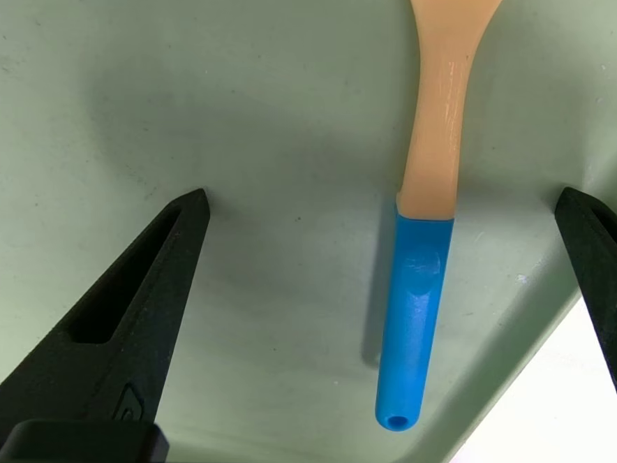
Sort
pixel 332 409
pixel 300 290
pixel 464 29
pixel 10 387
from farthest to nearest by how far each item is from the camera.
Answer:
pixel 332 409 → pixel 300 290 → pixel 464 29 → pixel 10 387

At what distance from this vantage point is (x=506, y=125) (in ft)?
0.35

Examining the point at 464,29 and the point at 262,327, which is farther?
the point at 262,327

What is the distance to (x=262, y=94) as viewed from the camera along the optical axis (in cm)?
10.9

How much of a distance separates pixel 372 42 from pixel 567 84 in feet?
0.15

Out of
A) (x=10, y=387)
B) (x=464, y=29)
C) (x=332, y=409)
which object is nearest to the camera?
(x=10, y=387)

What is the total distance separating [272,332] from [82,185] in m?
0.07

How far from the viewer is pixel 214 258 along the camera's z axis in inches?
5.38

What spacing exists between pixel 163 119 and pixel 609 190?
0.12 meters

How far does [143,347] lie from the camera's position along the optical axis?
0.08 m

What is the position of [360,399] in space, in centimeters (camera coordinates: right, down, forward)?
(1.9, 6.2, 16.5)

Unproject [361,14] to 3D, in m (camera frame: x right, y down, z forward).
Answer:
(0.012, -0.048, 0.098)

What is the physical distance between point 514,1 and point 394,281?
71mm

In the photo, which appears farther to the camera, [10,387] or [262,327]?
[262,327]

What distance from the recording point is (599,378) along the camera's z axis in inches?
6.03

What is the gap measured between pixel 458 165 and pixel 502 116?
0.057 ft

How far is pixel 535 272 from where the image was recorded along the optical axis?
129mm

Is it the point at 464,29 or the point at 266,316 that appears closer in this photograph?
the point at 464,29

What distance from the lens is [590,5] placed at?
93 millimetres

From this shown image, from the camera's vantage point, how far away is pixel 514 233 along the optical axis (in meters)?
0.12

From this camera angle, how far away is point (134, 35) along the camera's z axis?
10.5cm

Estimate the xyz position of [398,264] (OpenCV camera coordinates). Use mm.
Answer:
(23, 8, 115)

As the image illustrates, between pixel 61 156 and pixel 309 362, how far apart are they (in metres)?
0.10
